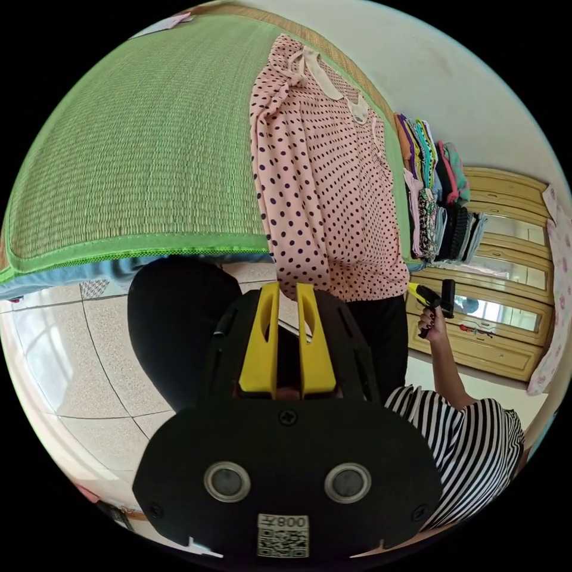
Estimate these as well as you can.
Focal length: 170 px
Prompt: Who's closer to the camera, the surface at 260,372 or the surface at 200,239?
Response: The closer one is the surface at 260,372.

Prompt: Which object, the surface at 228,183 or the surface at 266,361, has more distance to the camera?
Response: The surface at 228,183 is further away.

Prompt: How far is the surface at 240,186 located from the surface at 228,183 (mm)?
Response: Approximately 15 mm.

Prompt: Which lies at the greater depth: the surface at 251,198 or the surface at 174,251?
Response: I'd go with the surface at 251,198.

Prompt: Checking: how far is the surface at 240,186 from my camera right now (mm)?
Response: It's roughly 168 mm from the lens.

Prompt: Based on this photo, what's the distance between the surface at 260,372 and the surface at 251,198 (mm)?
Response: Around 185 mm.

